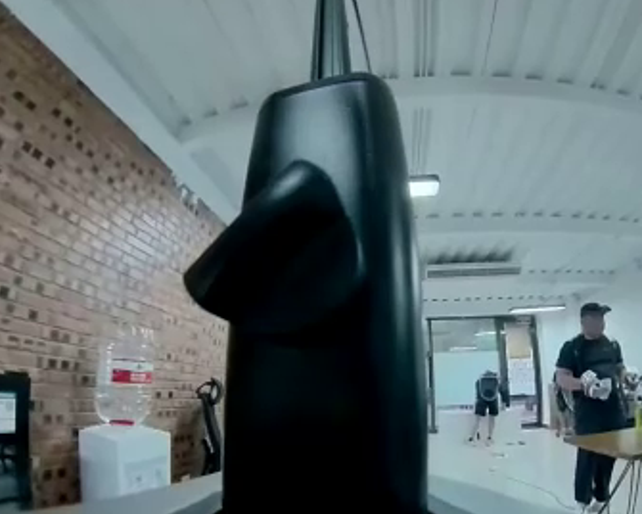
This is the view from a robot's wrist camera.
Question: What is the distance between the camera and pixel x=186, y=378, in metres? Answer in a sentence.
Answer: Seen from the camera, pixel x=186, y=378 lies at a depth of 1.58 m.

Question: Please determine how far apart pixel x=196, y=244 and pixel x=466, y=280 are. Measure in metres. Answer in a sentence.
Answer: Taking depth into account, pixel x=196, y=244 and pixel x=466, y=280 are 3.37 m apart.

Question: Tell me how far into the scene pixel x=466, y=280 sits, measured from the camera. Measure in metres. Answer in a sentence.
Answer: The depth of pixel x=466, y=280 is 3.71 m.

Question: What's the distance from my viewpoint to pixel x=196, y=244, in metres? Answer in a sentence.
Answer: From the viewpoint of this photo, pixel x=196, y=244 is 1.90 m away.

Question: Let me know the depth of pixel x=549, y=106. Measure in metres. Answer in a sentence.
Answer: Along the camera's viewing axis, pixel x=549, y=106 is 1.37 m out.

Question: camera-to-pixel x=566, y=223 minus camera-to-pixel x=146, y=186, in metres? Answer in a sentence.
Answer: From the camera, pixel x=566, y=223 is more distant than pixel x=146, y=186 by 1.06 m.

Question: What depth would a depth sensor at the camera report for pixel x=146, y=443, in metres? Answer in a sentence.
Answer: From the lens, pixel x=146, y=443 is about 0.84 m away.

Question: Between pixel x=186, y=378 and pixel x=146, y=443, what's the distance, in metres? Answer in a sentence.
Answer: A string stretched from pixel x=186, y=378 to pixel x=146, y=443 would measure 0.76 m.

